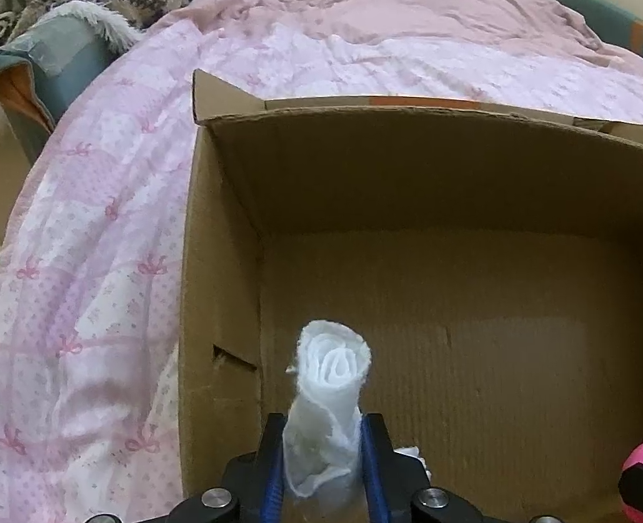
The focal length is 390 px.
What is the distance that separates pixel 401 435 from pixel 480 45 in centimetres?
90.2

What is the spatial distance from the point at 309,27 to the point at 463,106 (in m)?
0.639

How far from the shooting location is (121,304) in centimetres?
25.0

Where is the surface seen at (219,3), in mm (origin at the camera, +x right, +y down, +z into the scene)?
(-222, -587, 701)

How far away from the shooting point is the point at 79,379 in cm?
21.5

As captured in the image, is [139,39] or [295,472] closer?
[295,472]

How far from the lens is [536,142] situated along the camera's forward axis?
14.4cm

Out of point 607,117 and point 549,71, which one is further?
point 549,71

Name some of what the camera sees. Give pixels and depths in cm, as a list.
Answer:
- rolled white cloth [330,398]: 8.8 cm
- cardboard box [461,148]: 15.3 cm
- pink patterned bedspread [92,248]: 27.6 cm

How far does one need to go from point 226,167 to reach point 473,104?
0.793 feet

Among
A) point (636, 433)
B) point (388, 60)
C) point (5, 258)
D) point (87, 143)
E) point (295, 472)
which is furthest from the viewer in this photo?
point (388, 60)

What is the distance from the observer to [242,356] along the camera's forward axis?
169 millimetres

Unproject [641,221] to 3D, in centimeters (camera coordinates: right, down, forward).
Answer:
(21.5, -3.8, 19.4)

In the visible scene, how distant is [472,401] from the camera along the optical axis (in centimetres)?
19.1

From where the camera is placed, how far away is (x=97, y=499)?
0.163 metres

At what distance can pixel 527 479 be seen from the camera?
16.9 centimetres

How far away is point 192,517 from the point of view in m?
0.062

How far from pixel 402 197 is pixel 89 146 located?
30.3 cm
